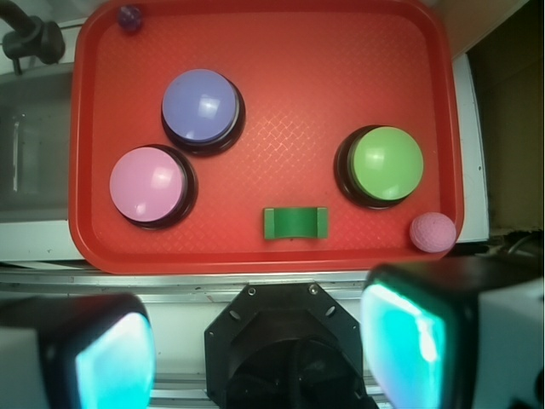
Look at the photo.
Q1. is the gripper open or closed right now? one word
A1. Open

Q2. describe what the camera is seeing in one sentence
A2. A red tray holding three round push buttons in blue, pink and green, a green block and two small balls, with the gripper's glowing fingers at the bottom.

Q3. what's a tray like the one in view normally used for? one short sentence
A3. It's normally used for carrying food and dishes.

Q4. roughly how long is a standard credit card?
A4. About 8.6 cm

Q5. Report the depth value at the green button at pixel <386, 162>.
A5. 26.6 centimeters

